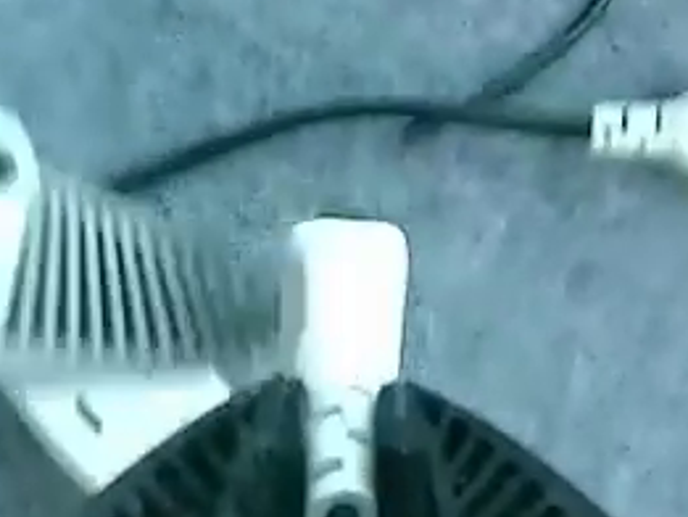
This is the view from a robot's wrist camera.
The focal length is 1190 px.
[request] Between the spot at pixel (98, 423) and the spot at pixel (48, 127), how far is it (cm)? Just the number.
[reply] 6.2
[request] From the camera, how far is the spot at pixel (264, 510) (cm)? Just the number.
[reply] 11.2
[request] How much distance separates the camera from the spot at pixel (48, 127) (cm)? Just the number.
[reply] 24.7
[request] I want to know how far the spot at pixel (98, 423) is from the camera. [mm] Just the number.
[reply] 227
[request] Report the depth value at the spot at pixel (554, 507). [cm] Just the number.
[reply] 10.4
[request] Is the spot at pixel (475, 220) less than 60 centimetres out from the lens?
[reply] yes
